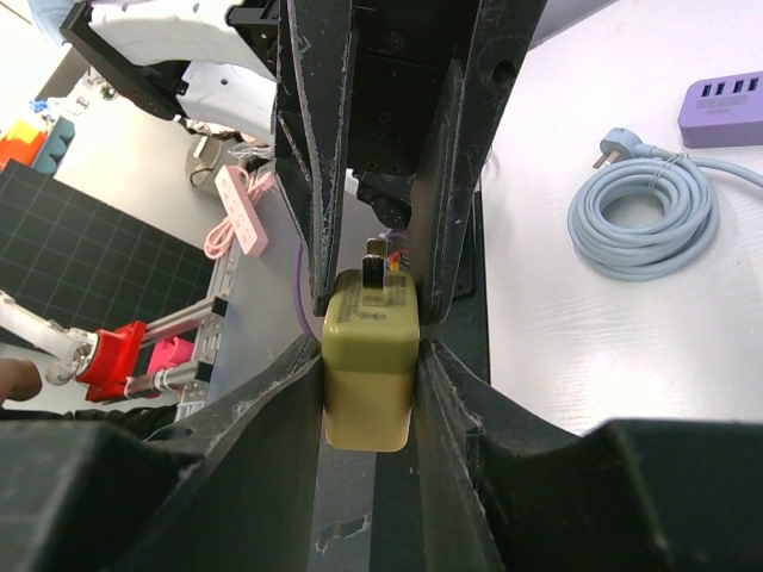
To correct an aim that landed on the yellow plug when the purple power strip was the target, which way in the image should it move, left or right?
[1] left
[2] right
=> [2] right
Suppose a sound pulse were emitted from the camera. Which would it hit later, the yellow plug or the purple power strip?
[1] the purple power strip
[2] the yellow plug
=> [1] the purple power strip
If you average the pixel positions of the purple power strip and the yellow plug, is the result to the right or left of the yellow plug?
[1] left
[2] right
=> [2] right
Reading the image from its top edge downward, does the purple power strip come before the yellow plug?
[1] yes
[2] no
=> [1] yes
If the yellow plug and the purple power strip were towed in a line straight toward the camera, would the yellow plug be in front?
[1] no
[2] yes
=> [2] yes
